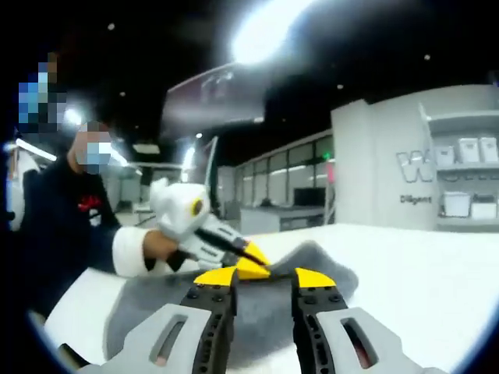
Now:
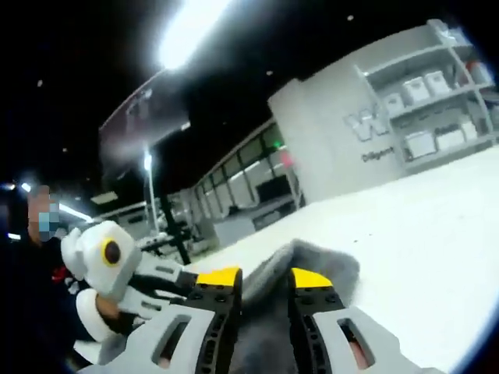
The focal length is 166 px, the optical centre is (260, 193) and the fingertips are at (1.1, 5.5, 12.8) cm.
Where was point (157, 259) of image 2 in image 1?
[218, 222]
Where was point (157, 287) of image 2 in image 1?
[215, 242]
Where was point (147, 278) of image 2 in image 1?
[209, 233]
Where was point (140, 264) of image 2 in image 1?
[206, 222]
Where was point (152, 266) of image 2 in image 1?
[215, 226]
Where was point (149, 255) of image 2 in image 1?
[214, 218]
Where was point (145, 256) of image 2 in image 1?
[211, 217]
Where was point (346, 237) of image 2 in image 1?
[359, 262]
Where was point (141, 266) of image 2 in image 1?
[206, 223]
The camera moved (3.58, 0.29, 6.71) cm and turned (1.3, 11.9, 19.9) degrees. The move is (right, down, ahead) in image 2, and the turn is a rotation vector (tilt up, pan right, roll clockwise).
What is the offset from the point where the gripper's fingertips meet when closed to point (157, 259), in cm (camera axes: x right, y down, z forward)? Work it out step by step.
In image 1: (218, 222)
Lens distortion: too large to triangulate
Depth by eye ~ 16.1 cm
Right of the camera ~ -12.6 cm
Down from the camera ~ 8.0 cm
From the fingertips = (right, down, depth) - fingertips = (-12.6, 8.0, 16.1) - (1.1, 5.5, 12.8) = (-13.7, 2.5, 3.3) cm
Would the fingertips close on that exact spot? no
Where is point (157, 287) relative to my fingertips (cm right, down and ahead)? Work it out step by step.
In image 1: (215, 242)
Lens distortion: too large to triangulate
Depth by eye ~ 14.3 cm
Right of the camera ~ -12.0 cm
Down from the camera ~ 11.0 cm
From the fingertips = (right, down, depth) - fingertips = (-12.0, 11.0, 14.3) - (1.1, 5.5, 12.8) = (-13.1, 5.5, 1.5) cm
Would the fingertips close on that exact spot? no
